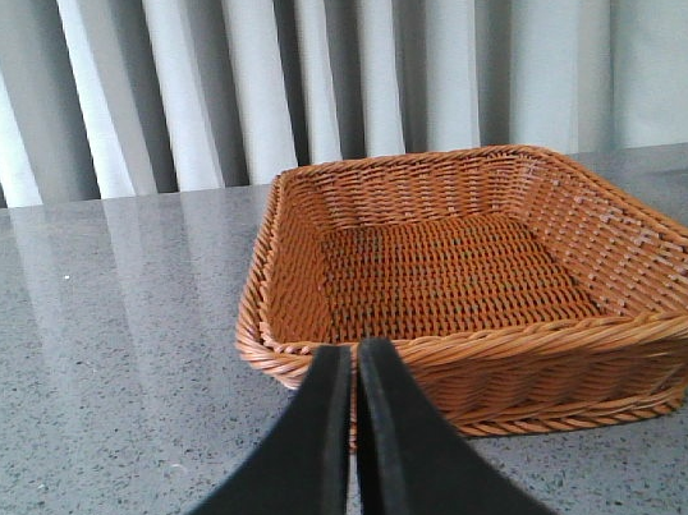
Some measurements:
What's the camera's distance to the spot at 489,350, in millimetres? 250 millimetres
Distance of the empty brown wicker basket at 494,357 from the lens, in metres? 0.251 metres
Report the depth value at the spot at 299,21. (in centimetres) 71.0 centimetres
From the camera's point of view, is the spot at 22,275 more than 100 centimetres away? no
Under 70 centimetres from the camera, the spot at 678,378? yes
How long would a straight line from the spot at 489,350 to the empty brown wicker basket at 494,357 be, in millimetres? 4 millimetres
